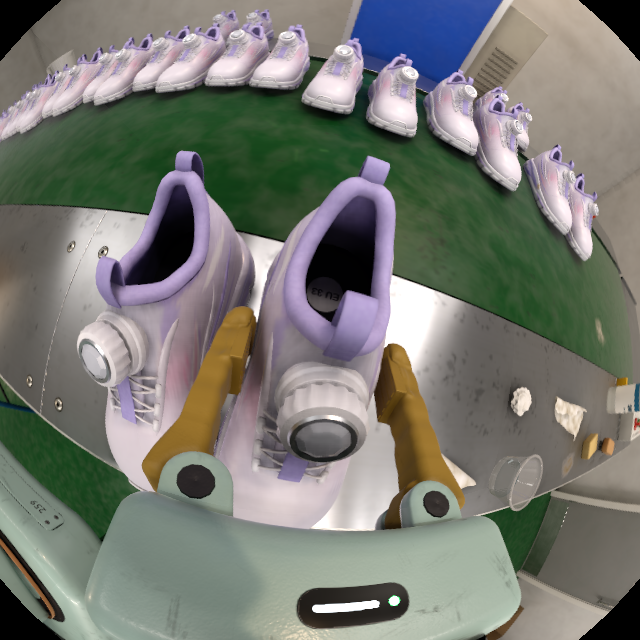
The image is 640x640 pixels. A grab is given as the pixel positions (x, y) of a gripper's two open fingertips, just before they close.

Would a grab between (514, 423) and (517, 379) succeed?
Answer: Yes

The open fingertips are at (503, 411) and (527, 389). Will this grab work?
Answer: Yes

